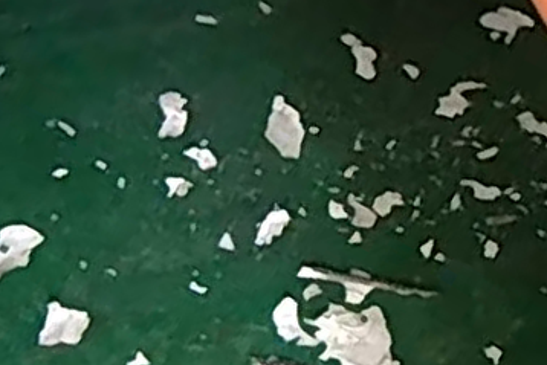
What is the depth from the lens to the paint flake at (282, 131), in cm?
75.9
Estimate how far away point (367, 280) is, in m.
0.689
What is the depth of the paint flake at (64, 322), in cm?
65.1
